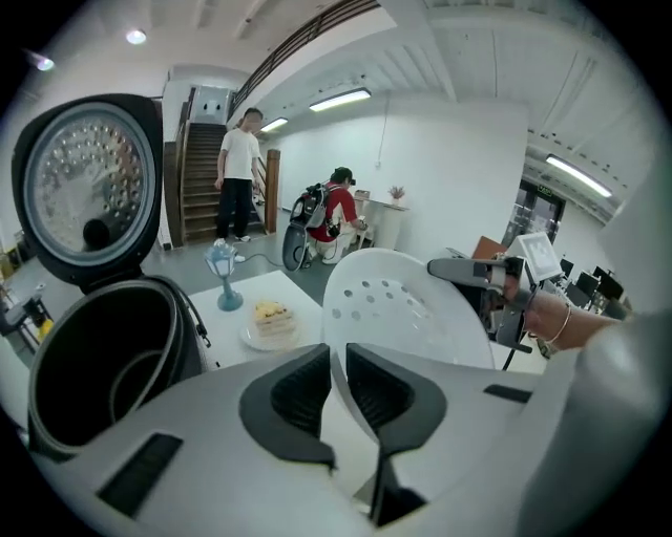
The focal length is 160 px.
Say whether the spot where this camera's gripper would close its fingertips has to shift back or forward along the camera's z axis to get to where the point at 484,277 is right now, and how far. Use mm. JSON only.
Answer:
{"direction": "forward", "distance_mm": 49}

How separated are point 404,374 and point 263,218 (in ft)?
9.293

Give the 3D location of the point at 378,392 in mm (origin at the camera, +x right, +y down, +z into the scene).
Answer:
(23, 70, 73)

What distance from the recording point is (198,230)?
1777mm

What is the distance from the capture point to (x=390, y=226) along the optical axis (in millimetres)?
1994

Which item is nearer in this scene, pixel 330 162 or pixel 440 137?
pixel 440 137

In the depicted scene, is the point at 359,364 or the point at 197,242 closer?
the point at 359,364

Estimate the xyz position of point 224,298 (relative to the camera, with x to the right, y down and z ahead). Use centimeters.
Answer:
(-31.7, 8.7, 39.0)

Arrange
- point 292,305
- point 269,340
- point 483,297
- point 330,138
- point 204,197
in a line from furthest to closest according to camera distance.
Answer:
point 330,138 > point 204,197 > point 292,305 > point 269,340 > point 483,297

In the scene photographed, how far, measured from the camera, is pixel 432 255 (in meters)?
1.999

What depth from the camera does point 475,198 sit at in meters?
1.466

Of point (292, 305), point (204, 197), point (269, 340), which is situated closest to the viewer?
point (269, 340)

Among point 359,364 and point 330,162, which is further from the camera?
point 330,162

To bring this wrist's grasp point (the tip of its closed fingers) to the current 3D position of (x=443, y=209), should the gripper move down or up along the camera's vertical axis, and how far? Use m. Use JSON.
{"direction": "up", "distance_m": 0.812}

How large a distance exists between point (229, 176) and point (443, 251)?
282.9 cm

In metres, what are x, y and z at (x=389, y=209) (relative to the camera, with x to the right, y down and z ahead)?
(0.673, -0.756, 1.922)

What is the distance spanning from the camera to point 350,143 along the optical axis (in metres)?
2.378

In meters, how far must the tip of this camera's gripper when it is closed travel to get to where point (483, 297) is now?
0.210

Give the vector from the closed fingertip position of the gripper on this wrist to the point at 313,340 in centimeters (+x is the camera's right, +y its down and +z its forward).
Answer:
(-6.4, 12.2, 25.1)

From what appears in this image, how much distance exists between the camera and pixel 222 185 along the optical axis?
153.0 cm

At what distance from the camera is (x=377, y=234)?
2160 mm

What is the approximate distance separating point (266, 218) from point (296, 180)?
5.693 ft

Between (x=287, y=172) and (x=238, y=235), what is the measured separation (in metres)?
2.563

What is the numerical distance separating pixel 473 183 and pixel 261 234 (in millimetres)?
2983

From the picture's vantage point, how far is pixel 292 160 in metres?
3.434

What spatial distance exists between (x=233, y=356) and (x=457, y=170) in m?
2.540

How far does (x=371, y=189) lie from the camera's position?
7.808 feet
